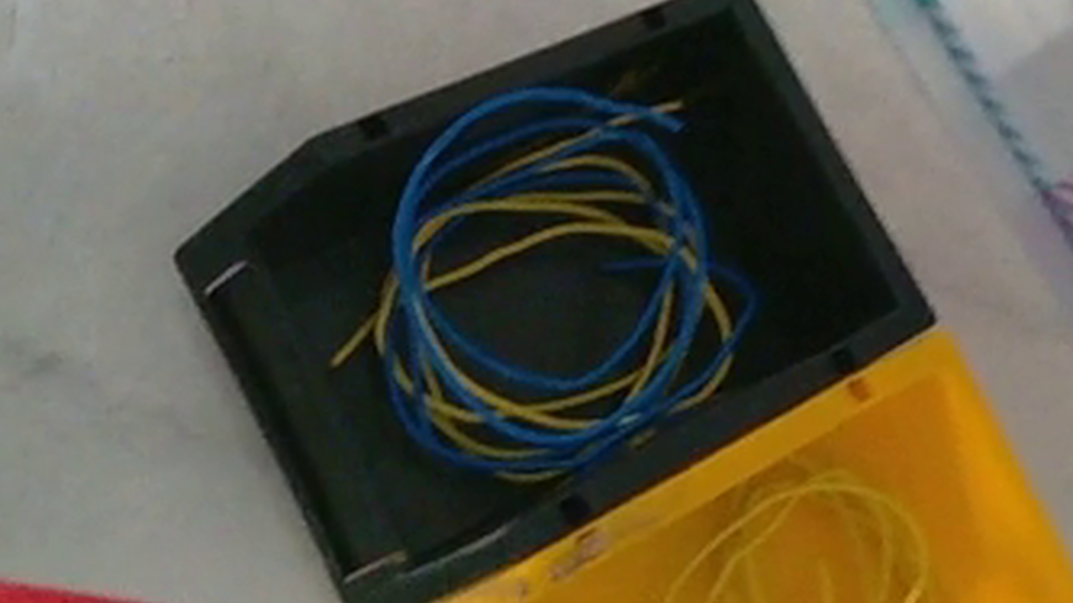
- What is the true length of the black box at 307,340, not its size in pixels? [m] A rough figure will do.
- About 0.18 meters, I think.
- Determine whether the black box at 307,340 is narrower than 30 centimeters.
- Yes.
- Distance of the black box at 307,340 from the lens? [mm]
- Roughly 384 millimeters.
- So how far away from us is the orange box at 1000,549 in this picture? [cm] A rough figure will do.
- 37 centimeters, roughly.
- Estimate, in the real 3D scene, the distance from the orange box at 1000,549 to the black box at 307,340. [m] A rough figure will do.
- It's about 0.21 meters.
